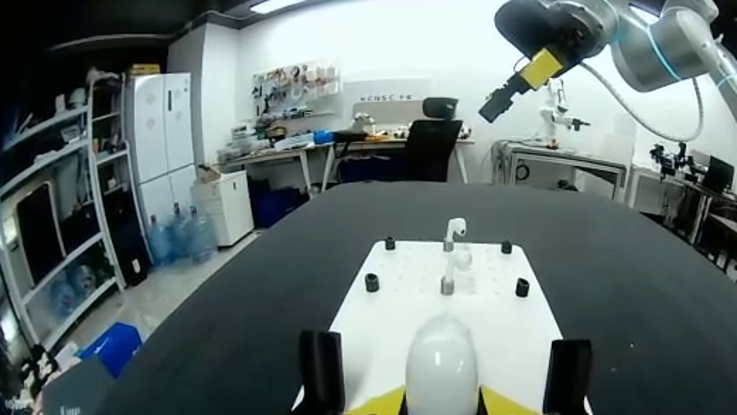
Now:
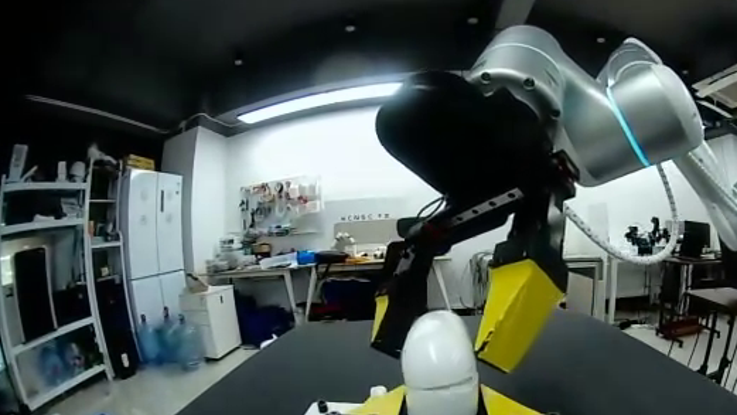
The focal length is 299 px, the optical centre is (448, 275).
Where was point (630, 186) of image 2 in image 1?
[662, 106]
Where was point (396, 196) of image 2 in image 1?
[421, 77]
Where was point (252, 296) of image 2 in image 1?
[266, 180]
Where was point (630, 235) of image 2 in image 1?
[655, 153]
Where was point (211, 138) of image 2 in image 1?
[221, 32]
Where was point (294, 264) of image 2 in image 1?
[311, 144]
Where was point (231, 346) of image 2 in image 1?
[243, 231]
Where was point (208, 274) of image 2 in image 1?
[220, 163]
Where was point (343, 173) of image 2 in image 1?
[364, 55]
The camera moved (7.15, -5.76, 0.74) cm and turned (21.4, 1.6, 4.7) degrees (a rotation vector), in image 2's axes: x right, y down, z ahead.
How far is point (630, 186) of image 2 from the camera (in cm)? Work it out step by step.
In image 1: (662, 106)
Lens distortion: too large to triangulate
Depth by eye ≈ 301.8 cm
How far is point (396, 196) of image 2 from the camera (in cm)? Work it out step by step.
In image 1: (421, 77)
Lens distortion: too large to triangulate
Depth by eye ≈ 300.4 cm
